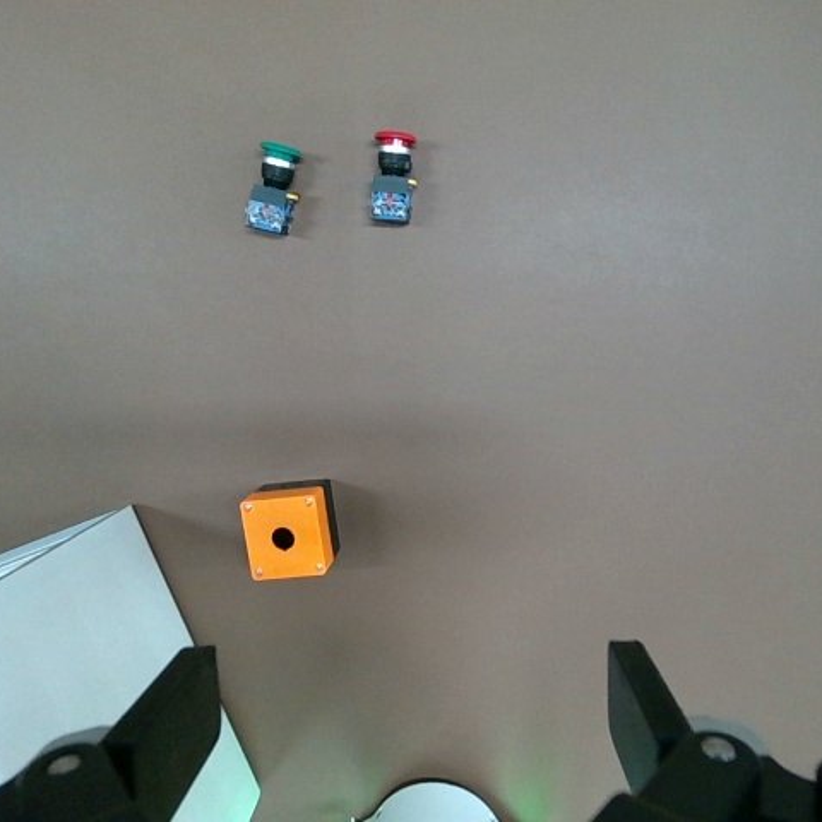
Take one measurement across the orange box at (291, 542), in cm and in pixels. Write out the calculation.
Actual size ≈ 9.0 cm
Endpoints: (283, 483), (296, 576)
Apparent size = √((296 − 283)² + (576 − 483)²) = 94 px
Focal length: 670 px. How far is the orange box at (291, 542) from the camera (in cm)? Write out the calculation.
Depth = focal length × actual size / apparent size = 670 × 9.0 / 94 = 64.1 cm
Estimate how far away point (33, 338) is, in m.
0.67
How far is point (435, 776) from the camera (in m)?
0.73
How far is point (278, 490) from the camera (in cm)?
65.4
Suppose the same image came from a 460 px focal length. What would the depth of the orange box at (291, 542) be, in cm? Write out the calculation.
Depth = focal length × actual size / apparent size = 460 × 9.0 / 94 = 44.0 cm
